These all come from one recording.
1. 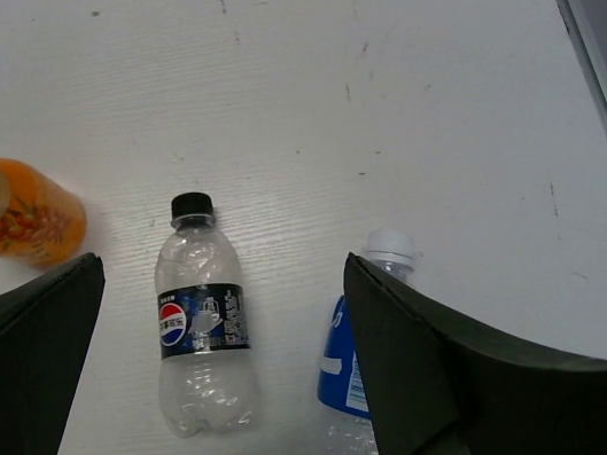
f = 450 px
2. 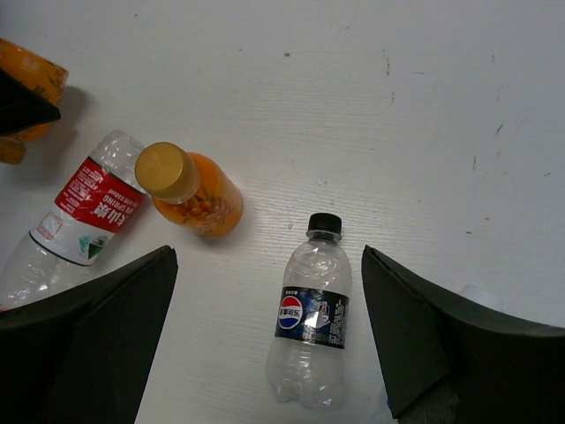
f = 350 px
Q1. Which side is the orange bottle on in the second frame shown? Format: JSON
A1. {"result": "left"}

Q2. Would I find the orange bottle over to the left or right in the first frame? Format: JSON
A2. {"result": "left"}

